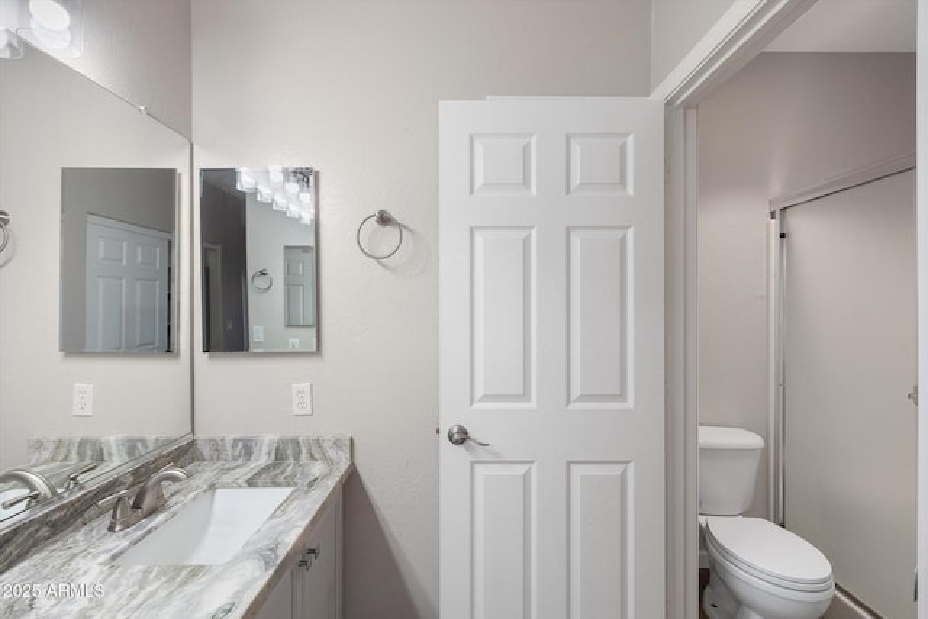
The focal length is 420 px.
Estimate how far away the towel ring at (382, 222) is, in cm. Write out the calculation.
Edge pixels: (381, 209), (381, 262)
Real size ≈ 20.4 cm
Apparent size = 262 − 209 = 53 px
Depth = focal length × real size ÷ apparent size = 420 × 20.4 ÷ 53 = 161.7 cm
